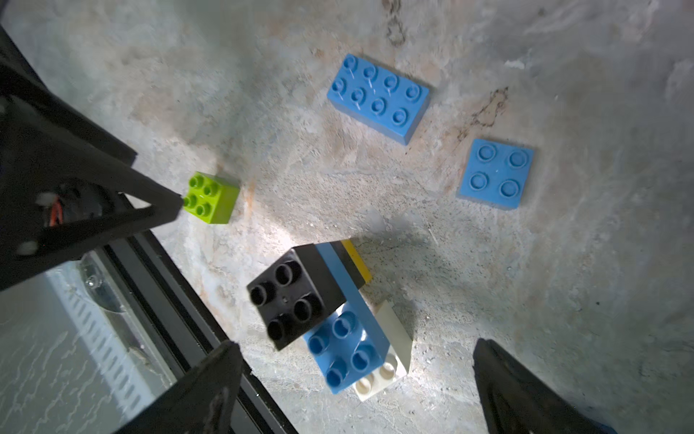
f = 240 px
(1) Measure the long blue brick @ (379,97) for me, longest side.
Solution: 2.5 inches or so.
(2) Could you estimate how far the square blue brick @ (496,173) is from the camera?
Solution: Around 5.5 inches.
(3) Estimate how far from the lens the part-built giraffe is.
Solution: Looks like 4.5 inches.
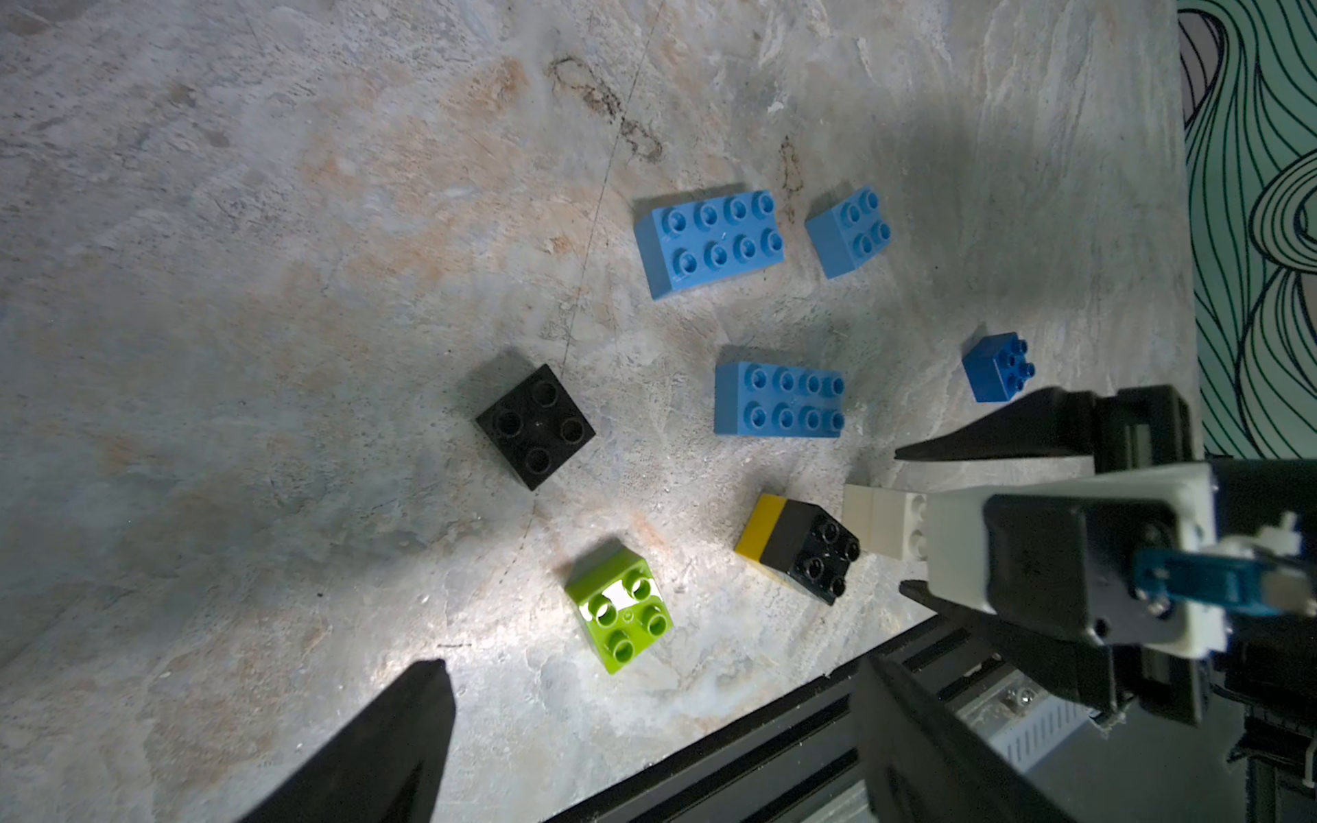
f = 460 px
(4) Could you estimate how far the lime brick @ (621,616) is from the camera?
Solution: Around 7.1 inches.
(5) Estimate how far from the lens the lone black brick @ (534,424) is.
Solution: Looks like 6.6 inches.
